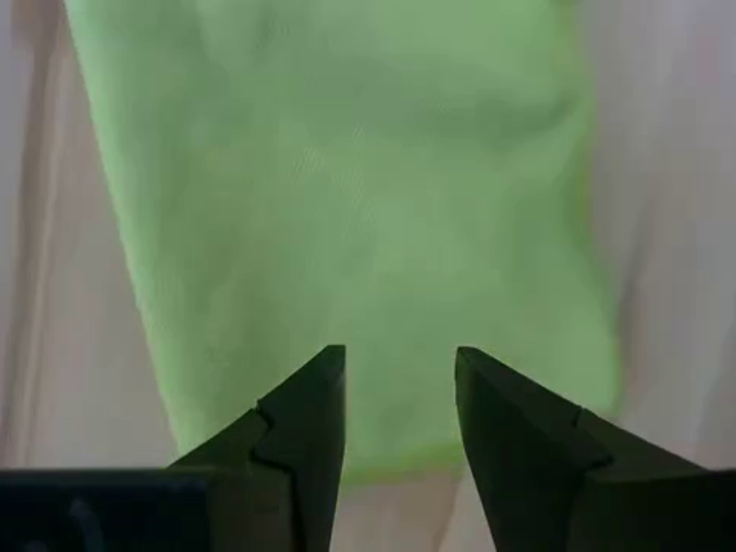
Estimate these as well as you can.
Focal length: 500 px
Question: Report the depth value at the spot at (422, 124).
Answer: It's about 15.3 centimeters away.

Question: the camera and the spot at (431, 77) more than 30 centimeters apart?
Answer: no

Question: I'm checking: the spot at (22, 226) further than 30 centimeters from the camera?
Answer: no

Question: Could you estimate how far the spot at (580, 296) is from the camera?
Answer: Its depth is about 17.0 centimeters.

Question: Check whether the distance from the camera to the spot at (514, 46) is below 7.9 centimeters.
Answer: no

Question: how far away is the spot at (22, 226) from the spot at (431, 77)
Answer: Around 12.5 centimeters, point to point.

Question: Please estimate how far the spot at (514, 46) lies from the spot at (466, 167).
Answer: roughly 4.0 centimeters

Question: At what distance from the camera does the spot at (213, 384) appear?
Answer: The depth is 14.9 centimeters.

